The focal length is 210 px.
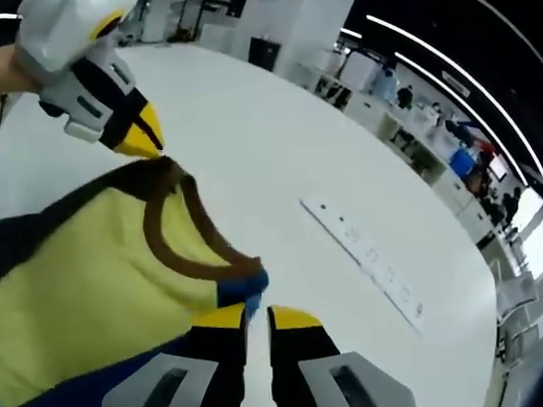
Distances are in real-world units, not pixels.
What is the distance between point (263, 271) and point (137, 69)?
0.833 metres

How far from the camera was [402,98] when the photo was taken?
4476mm

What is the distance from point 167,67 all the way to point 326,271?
2.886ft

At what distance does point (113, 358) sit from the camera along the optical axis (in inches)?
3.77

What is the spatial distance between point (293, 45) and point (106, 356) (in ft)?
9.411

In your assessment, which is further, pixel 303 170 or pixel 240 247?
pixel 303 170

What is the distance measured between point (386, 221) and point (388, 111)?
6.139ft

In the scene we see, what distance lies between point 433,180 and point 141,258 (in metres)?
2.343

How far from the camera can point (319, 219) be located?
294 mm

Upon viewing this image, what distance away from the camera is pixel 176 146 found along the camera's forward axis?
0.998ft

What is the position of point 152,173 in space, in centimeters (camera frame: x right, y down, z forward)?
(-12.9, -3.5, 20.3)

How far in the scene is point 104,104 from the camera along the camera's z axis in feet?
0.383

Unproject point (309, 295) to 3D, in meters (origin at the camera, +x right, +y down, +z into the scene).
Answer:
(0.042, 0.098, 0.208)

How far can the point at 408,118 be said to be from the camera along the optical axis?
1.582 meters

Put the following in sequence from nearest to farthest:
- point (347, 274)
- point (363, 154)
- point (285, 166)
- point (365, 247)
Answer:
point (347, 274) → point (365, 247) → point (285, 166) → point (363, 154)

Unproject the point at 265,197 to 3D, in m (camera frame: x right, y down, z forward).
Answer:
(-0.009, -0.009, 0.289)

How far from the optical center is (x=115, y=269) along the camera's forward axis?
14.8 cm

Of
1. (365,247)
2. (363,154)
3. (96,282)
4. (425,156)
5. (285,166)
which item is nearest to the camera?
(96,282)

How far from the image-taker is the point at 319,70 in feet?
6.500

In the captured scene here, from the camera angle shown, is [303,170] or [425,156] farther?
[425,156]

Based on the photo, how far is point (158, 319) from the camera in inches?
5.43

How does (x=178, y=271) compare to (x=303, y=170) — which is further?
(x=303, y=170)

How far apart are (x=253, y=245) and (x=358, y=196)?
0.803 feet
